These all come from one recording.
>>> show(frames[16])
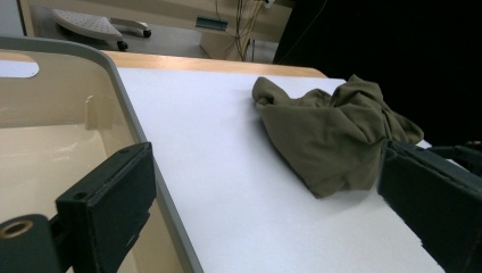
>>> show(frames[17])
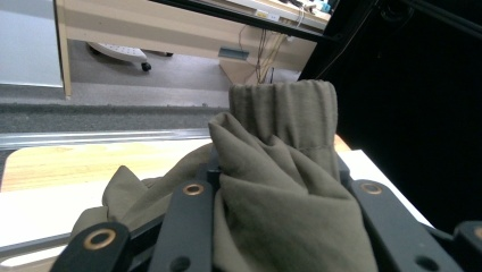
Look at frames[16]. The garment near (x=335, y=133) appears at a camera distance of twenty-eight centimetres.
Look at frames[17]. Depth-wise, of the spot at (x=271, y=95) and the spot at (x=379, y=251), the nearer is the spot at (x=379, y=251).
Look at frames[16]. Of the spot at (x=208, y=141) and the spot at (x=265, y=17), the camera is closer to the spot at (x=208, y=141).
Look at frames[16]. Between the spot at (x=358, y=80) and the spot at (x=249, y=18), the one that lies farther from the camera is the spot at (x=249, y=18).
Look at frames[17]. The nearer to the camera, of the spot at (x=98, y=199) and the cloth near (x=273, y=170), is the cloth near (x=273, y=170).
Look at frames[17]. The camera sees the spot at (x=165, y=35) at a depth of one hundred thirty-two centimetres.
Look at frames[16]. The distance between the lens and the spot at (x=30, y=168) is twenty-one centimetres.
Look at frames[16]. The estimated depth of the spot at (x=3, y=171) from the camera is twenty centimetres.
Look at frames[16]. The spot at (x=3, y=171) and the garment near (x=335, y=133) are thirty-one centimetres apart.
